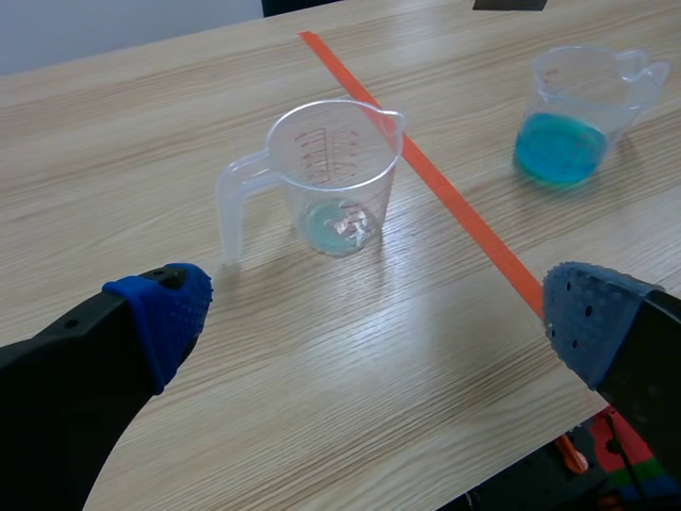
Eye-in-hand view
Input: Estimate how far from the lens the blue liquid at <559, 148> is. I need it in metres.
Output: Its depth is about 0.355 metres.
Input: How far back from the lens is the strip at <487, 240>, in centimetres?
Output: The depth is 35.0 centimetres.
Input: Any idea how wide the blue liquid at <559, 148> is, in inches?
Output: That'd be about 2.9 inches.
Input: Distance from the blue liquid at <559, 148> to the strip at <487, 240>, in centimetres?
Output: About 10.2 centimetres, straight-line.
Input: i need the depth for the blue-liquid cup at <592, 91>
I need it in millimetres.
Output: 374 millimetres, roughly.
